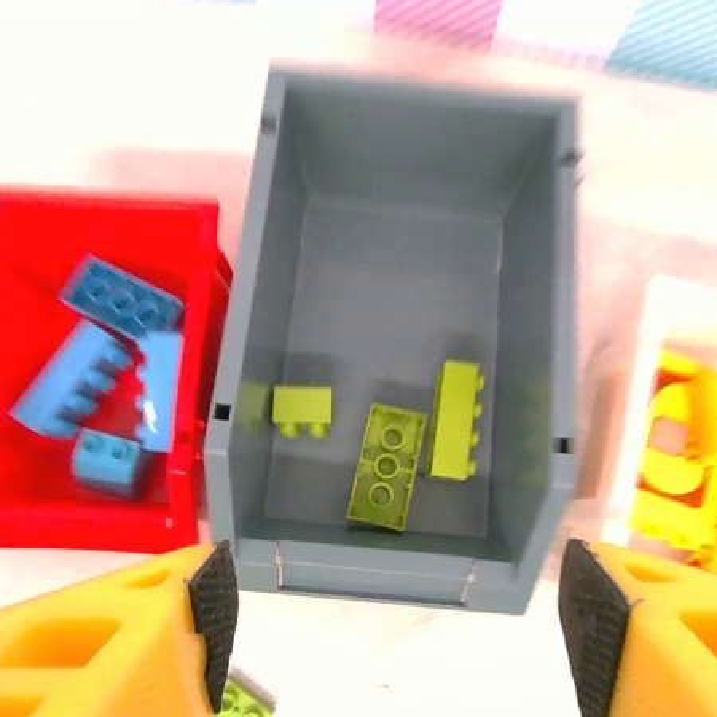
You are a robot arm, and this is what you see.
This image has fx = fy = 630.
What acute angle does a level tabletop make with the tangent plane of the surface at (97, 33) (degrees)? Approximately 0°
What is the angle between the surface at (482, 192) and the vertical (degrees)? Approximately 1°
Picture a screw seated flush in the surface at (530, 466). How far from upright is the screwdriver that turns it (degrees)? Approximately 89°
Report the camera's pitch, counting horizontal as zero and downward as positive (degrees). Approximately 76°
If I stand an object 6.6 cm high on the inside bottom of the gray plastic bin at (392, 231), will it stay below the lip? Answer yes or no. Yes
